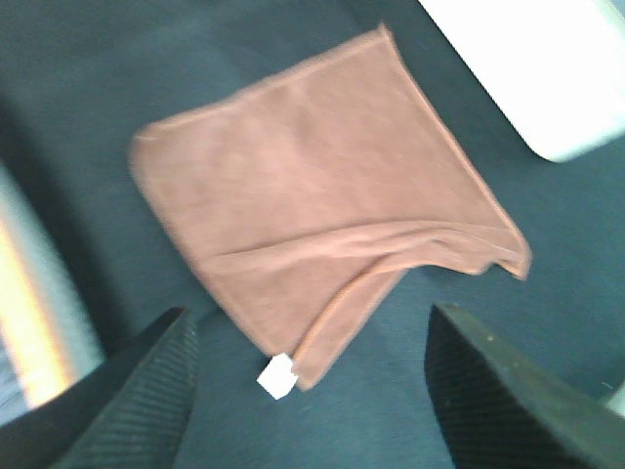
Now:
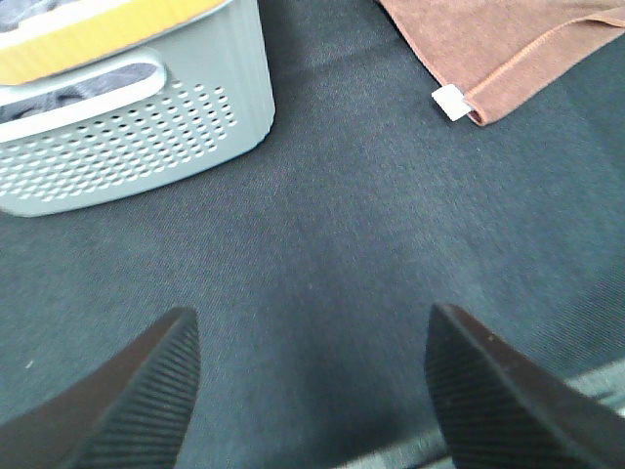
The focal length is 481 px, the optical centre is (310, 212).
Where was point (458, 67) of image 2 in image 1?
[280, 329]
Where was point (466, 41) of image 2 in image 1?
[283, 301]
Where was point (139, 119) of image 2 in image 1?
out of view
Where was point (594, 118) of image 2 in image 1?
[384, 357]
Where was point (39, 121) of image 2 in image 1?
out of view
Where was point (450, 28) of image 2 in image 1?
[269, 290]
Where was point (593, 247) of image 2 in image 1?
out of view
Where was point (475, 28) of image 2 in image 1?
[289, 288]
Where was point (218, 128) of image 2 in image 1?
out of view
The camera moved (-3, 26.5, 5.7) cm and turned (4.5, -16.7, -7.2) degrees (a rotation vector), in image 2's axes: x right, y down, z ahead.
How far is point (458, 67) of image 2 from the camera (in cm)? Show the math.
Same point in image 1: (280, 329)
Lens distortion: small
Corrected for the turn = (280, 329) rotated by (-4.5, 16.7, 7.2) degrees = (405, 377)
Parallax in y = 377 - 67 = 310 px
Pixels from centre = 377 - 212 = 165 px
Depth = (focal length * move down - pixels from centre * move ahead) / parallax = (481 * 26.5 - 165 * 5.7) / 310 = (12746.5 - 940.5) / 310 = 11806 / 310 = 38.1 cm
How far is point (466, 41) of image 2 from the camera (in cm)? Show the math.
Same point in image 1: (283, 301)
Lens distortion: small
Corrected for the turn = (283, 301) rotated by (-4.5, 16.7, 7.2) degrees = (412, 348)
Parallax in y = 348 - 41 = 307 px
Pixels from centre = 348 - 212 = 136 px
Depth = (focal length * move down - pixels from centre * move ahead) / parallax = (481 * 26.5 - 136 * 5.7) / 307 = (12746.5 - 775.2) / 307 = 11971.3 / 307 = 39.0 cm
